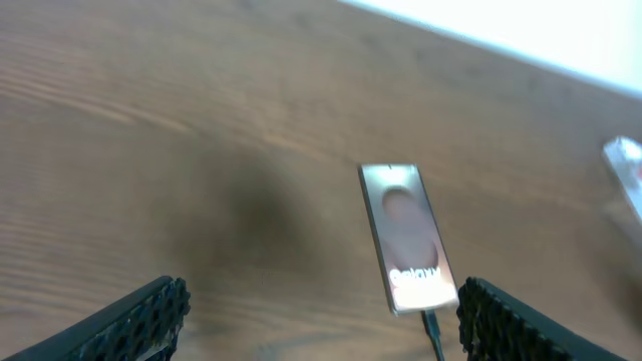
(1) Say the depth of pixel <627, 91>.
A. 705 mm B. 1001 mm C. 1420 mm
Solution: A
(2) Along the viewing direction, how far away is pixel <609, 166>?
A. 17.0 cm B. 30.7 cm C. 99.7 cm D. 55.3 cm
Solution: D
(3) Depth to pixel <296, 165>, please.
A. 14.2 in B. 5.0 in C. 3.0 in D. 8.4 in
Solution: A
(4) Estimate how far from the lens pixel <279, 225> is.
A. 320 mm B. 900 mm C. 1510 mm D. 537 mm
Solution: A
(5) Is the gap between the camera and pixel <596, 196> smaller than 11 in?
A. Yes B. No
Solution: B
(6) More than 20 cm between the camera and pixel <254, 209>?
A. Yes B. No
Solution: A
